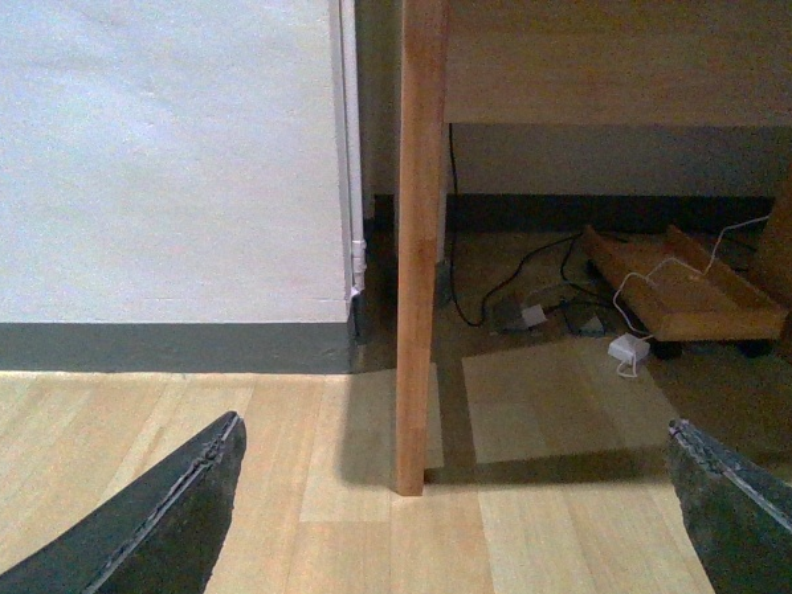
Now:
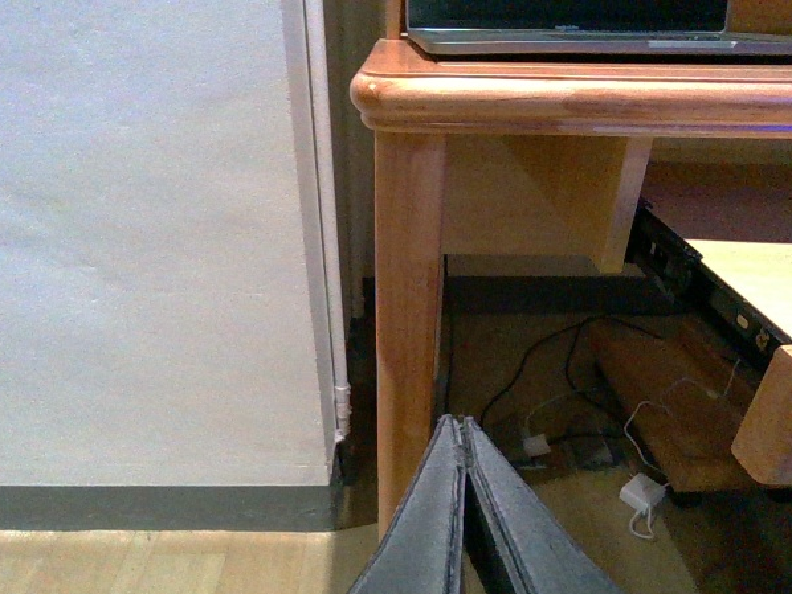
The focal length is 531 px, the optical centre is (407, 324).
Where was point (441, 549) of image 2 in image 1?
on the gripper
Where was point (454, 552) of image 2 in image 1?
on the gripper
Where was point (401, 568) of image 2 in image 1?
on the gripper
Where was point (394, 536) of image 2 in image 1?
on the gripper
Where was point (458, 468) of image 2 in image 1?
on the gripper
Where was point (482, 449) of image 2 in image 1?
on the gripper
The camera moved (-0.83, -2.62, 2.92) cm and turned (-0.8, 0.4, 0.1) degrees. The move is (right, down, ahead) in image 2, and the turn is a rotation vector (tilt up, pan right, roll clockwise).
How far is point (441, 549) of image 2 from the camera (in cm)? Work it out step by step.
Same point in image 1: it moves with the camera, so can't triangulate
Depth ≈ 6.7 cm
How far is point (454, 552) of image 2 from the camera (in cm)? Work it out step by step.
Same point in image 1: it moves with the camera, so can't triangulate
Depth ≈ 6.6 cm
